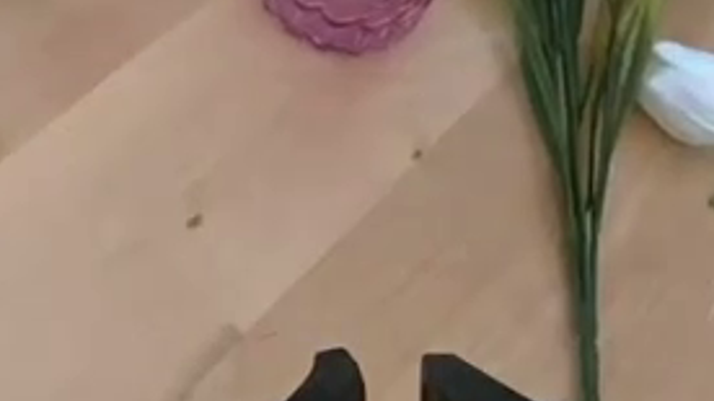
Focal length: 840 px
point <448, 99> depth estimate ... 0.31 metres.
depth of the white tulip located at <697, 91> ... 0.32 metres.
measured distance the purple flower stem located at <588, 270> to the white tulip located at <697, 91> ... 0.08 metres.
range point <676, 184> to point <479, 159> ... 0.08 metres.
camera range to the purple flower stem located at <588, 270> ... 0.30 metres.
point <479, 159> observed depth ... 0.31 metres.
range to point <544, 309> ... 0.29 metres.
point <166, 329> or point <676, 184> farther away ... Point <676, 184>.
